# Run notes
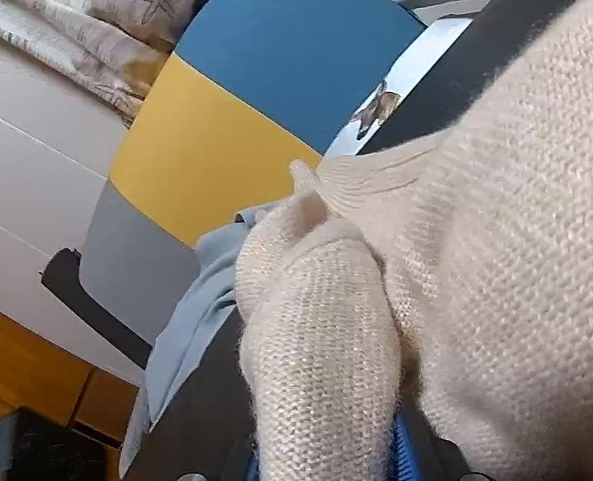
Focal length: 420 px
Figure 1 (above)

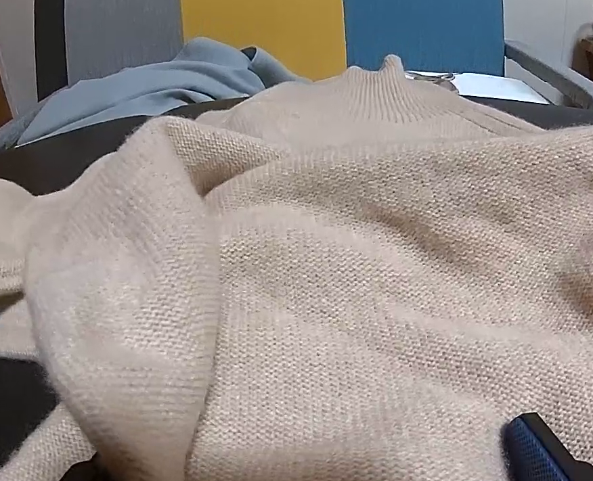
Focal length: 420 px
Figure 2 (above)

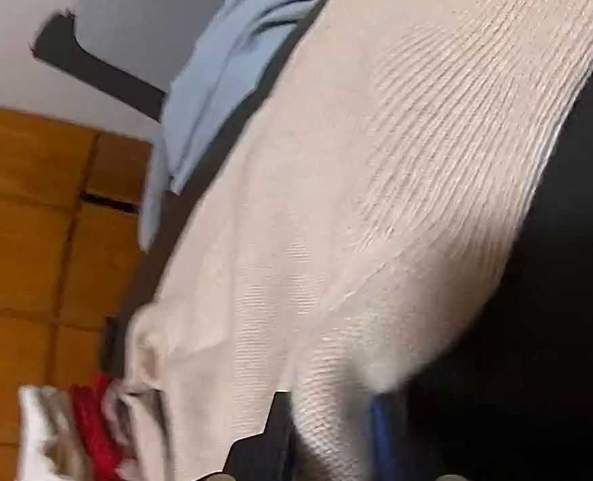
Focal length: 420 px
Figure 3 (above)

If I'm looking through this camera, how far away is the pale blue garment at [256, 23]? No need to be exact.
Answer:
62 cm.
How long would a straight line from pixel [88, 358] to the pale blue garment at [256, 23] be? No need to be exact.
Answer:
103 cm.
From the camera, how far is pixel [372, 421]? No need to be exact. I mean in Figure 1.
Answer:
10 cm.
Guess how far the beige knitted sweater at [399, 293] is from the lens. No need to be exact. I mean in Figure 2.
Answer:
15 cm.
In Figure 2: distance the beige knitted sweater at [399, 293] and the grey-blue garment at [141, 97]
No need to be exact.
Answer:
77 cm.
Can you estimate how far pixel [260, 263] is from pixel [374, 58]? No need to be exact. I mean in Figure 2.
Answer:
88 cm.
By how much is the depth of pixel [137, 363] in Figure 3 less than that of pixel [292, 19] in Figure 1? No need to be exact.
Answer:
42 cm.
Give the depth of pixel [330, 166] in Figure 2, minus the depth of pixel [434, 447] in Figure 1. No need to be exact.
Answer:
9 cm.
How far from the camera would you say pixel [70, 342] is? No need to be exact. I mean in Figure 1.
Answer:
156 cm.
